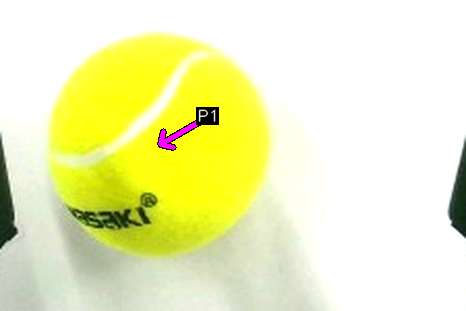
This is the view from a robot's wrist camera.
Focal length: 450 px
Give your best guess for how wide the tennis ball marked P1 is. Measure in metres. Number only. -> 0.061
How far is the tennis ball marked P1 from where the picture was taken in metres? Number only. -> 0.109
